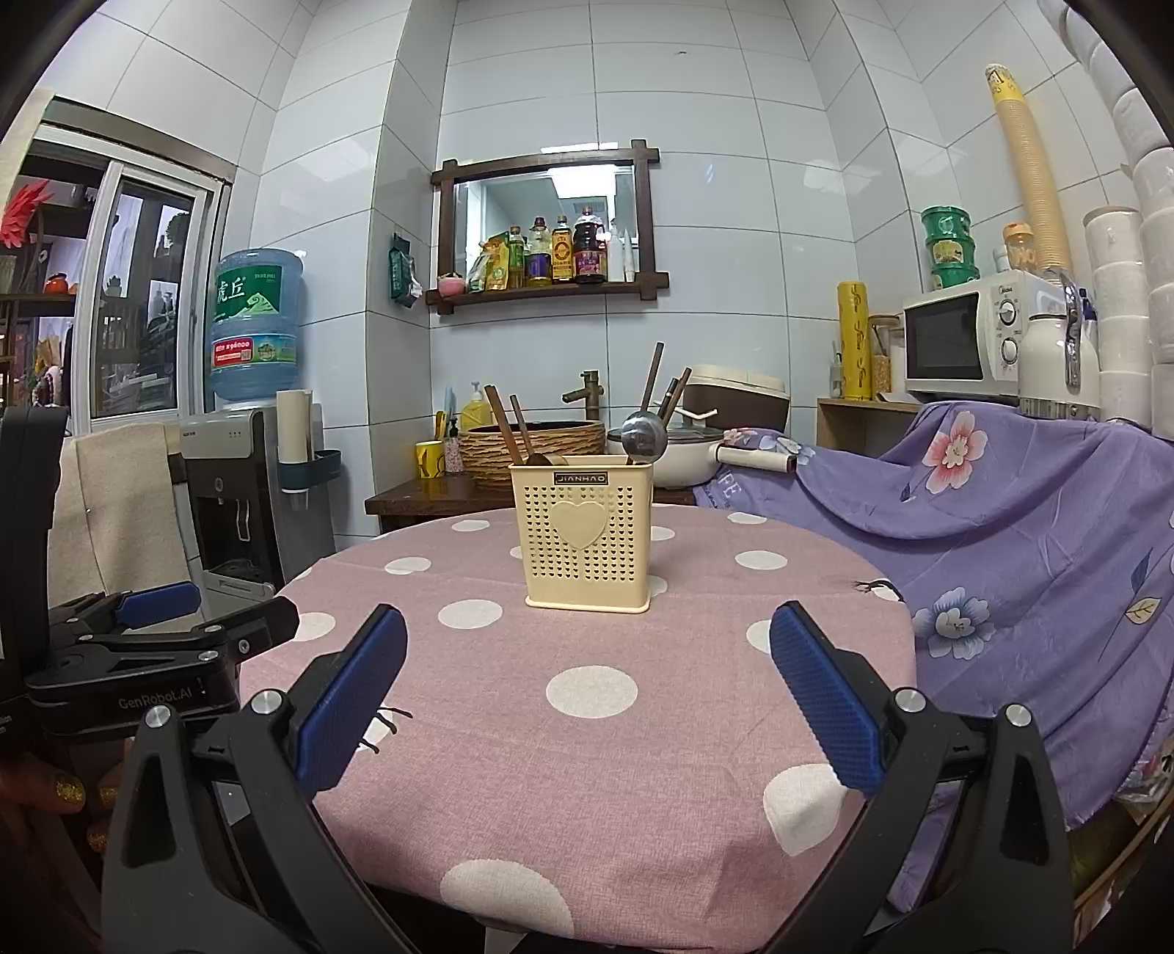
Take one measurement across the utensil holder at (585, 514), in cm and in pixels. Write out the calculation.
Actual span ≈ 13.3 cm
Edges: (519, 534), (650, 534)
Span in the image = 650 - 519 = 131 px
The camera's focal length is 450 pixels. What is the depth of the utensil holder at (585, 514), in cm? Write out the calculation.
Distance = focal length × actual span / span in the image = 450 × 13.3 / 131 = 45.7 cm
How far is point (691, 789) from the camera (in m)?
0.212
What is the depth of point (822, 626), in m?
0.375
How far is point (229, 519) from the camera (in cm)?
87.4
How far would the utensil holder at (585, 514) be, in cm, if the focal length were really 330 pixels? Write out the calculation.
Distance = focal length × actual span / span in the image = 330 × 13.3 / 131 = 33.5 cm
